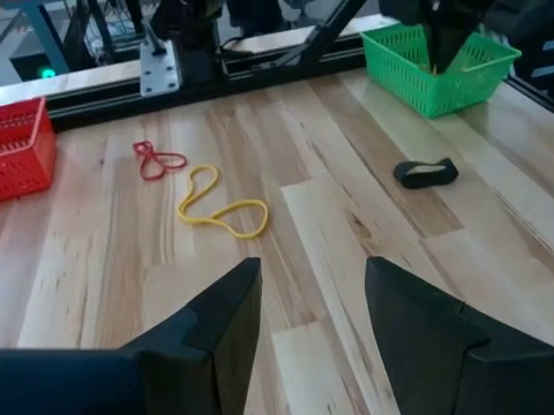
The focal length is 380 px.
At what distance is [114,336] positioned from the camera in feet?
0.87

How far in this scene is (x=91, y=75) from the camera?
22.81 inches

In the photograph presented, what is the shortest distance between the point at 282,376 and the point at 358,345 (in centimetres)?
5.4

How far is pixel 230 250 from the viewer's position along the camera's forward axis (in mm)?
313

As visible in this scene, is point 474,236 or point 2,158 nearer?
point 474,236

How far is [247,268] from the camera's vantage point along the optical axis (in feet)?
0.32

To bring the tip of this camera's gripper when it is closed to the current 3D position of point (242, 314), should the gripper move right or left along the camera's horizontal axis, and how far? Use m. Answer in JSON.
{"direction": "left", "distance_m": 0.019}

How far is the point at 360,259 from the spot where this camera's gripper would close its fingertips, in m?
0.19

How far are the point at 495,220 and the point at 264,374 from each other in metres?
0.22

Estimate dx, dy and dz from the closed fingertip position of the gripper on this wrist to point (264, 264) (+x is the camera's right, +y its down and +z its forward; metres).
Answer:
(-0.022, 0.026, 0.189)

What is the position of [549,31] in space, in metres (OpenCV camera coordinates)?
(0.408, -0.263, 0.548)

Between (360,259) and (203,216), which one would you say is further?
(203,216)

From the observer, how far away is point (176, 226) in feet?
1.11

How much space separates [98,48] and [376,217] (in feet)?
8.08

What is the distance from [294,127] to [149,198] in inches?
7.11

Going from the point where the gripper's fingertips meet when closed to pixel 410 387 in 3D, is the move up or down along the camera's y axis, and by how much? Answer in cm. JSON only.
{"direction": "down", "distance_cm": 1.8}

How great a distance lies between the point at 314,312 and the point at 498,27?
0.28 m

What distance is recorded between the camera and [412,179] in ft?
1.11

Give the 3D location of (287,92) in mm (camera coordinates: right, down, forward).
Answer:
(15, -151, 492)

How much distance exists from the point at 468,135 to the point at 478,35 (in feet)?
0.44

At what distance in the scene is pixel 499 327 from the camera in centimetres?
6.4

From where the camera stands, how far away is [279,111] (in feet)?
1.52

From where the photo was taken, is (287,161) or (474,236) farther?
(287,161)

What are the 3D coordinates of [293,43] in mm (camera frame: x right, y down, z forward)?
(27, -261, 594)

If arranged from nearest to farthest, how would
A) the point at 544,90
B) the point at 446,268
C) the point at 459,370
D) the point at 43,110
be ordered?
the point at 459,370, the point at 446,268, the point at 43,110, the point at 544,90

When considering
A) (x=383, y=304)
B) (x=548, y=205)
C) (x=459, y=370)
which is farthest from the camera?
(x=548, y=205)

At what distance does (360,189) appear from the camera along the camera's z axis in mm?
348
